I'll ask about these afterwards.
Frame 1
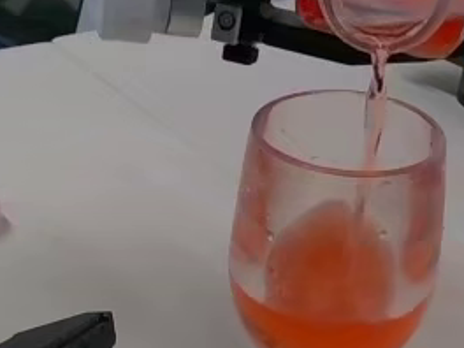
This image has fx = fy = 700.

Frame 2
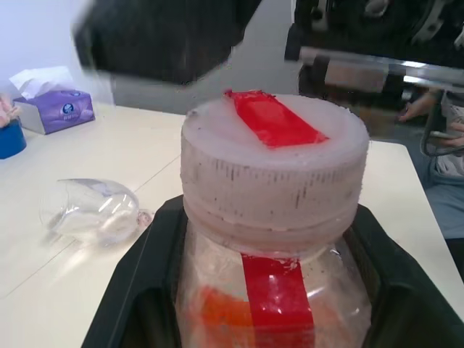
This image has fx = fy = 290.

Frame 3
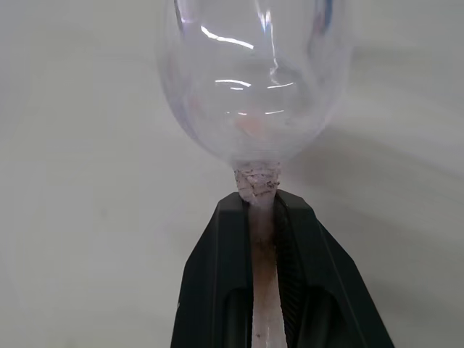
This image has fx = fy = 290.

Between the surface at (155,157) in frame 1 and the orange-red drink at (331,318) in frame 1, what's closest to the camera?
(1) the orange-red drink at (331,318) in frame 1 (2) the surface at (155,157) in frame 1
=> (1) the orange-red drink at (331,318) in frame 1
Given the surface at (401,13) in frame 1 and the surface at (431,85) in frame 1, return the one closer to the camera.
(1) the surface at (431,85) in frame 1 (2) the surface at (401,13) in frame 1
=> (2) the surface at (401,13) in frame 1
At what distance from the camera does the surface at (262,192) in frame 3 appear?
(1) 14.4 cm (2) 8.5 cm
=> (2) 8.5 cm
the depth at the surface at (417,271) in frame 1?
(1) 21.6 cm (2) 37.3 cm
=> (1) 21.6 cm
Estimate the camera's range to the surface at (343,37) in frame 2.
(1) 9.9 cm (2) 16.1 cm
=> (1) 9.9 cm
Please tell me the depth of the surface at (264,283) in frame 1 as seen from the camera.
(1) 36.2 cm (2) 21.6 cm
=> (2) 21.6 cm
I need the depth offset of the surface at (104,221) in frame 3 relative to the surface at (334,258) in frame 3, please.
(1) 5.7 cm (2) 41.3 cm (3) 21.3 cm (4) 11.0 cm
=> (4) 11.0 cm
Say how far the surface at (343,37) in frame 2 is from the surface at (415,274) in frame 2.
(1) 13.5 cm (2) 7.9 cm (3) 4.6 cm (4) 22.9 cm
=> (2) 7.9 cm
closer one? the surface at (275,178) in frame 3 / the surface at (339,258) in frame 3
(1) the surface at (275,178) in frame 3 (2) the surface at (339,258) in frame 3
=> (2) the surface at (339,258) in frame 3
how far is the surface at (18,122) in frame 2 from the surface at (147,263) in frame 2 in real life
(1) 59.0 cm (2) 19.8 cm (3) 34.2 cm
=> (1) 59.0 cm
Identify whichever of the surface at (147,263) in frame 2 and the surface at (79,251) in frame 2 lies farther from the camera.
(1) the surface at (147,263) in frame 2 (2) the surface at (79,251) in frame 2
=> (2) the surface at (79,251) in frame 2
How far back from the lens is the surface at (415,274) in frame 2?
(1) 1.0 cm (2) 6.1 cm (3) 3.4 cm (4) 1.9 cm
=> (2) 6.1 cm
